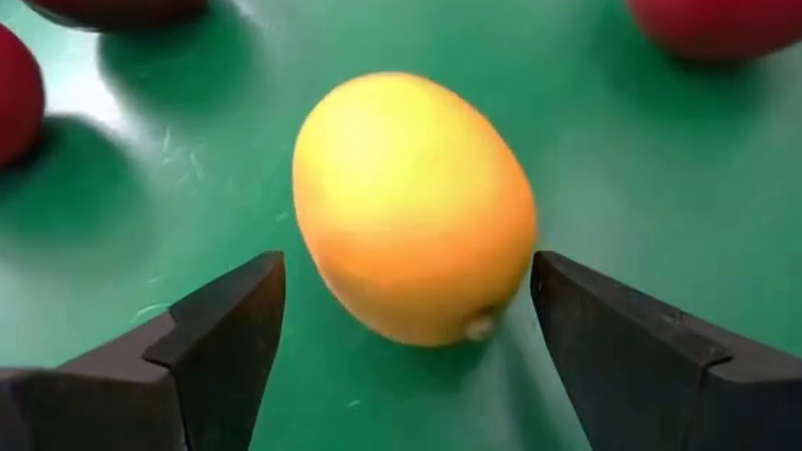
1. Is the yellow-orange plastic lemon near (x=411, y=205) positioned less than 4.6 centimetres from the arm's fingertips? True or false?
True.
